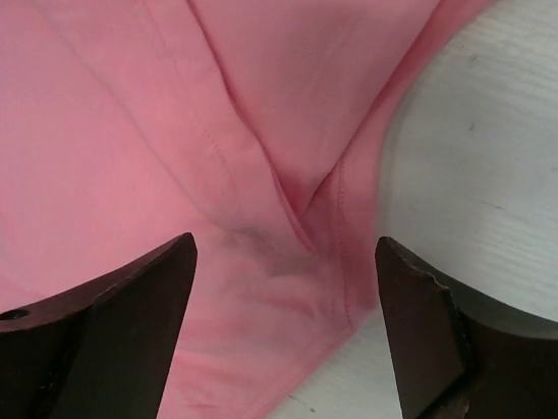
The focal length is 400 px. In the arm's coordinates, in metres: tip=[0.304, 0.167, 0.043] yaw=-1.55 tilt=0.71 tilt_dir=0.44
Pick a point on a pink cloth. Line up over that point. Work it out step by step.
Pink cloth: at (210, 94)
Spot straight below the gripper: (309, 224)
Error right in the image ≈ -0.044 m
Error up in the image ≈ 0.056 m
Image right, in the arm's axes = (cos(yaw), sin(yaw)) = (cos(-1.55), sin(-1.55)) = (0.021, -1.000)
Image up, in the arm's axes = (-sin(yaw), cos(yaw)) = (1.000, 0.021)
Move = error right × image right + error up × image up = -0.044 × (0.021, -1.000) + 0.056 × (1.000, 0.021) = (0.055, 0.045) m
Target = tip + move = (0.304, 0.167) + (0.055, 0.045) = (0.359, 0.212) m
Distance to move = √(0.055² + 0.045²) = 0.071 m
Lined up before moving (within 0.02 m)? 0.071 ≥ 0.02, so no
